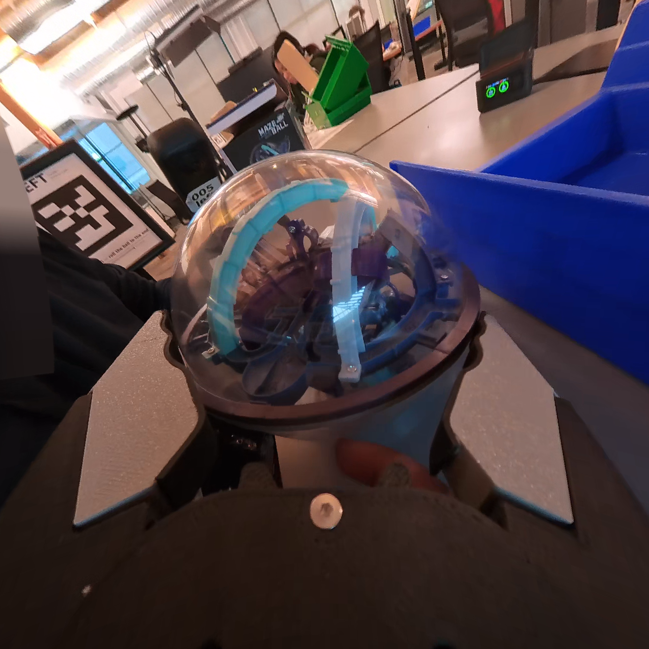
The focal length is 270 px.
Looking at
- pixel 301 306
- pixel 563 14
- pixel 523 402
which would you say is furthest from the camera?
pixel 563 14

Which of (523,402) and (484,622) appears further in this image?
(523,402)

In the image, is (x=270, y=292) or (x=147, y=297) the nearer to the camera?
(x=270, y=292)

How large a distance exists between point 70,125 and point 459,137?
7.368 m

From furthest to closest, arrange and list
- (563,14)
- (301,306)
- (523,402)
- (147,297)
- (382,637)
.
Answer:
(563,14) > (147,297) > (301,306) > (523,402) > (382,637)

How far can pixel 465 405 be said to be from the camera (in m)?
0.076

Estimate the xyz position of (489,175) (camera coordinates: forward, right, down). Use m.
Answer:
(0.139, 0.084, -0.076)

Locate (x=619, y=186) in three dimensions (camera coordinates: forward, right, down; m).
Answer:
(0.224, 0.242, -0.114)

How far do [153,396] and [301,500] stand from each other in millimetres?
53

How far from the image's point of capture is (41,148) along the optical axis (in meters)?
4.464

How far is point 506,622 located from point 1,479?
0.295 meters

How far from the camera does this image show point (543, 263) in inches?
5.61

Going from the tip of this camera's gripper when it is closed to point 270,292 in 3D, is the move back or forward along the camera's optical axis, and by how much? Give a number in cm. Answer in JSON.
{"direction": "back", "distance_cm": 4.0}

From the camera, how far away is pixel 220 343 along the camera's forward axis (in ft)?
0.363

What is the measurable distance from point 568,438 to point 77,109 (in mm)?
7589

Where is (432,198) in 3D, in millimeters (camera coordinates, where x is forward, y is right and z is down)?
(198, 78, -91)

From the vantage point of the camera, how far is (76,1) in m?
2.954

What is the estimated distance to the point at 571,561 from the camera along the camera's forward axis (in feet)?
0.155

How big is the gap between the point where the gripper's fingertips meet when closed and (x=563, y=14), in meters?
0.955

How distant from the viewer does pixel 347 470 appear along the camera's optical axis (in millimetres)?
167

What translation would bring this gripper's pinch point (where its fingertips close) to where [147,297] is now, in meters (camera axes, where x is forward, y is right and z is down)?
(0.245, -0.258, -0.026)

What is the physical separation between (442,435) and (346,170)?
0.118m

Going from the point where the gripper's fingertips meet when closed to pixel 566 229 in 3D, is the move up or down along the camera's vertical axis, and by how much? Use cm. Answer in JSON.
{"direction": "up", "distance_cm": 2.7}

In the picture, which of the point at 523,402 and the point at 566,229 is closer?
the point at 523,402

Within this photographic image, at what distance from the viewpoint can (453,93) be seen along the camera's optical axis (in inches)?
25.67

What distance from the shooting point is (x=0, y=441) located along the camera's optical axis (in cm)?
19.4

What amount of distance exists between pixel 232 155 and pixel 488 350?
0.681m
